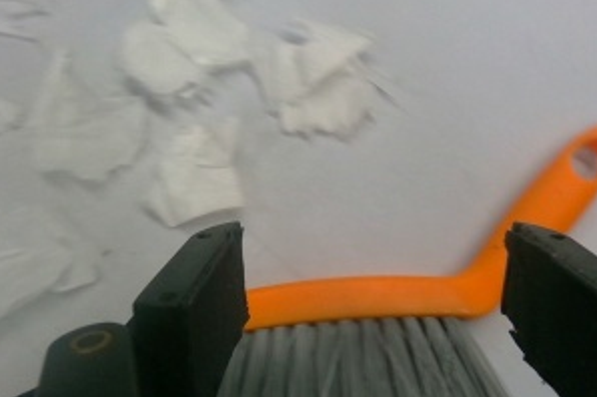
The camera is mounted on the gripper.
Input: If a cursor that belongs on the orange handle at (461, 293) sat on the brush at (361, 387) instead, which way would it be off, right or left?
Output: left
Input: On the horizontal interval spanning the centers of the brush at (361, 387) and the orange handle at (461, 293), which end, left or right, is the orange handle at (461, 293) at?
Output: right
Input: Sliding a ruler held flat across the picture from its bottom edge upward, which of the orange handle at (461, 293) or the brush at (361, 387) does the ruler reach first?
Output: the brush
